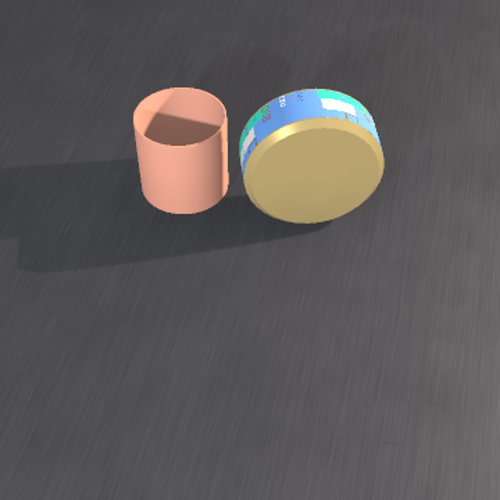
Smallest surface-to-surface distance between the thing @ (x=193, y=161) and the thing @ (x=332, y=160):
0.4 inches
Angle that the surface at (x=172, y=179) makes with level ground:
89 deg
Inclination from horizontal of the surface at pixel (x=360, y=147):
89 deg
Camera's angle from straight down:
43 deg
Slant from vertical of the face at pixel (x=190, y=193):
1 deg
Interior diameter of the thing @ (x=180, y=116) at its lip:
2.1 inches
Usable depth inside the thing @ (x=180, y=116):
1.9 inches
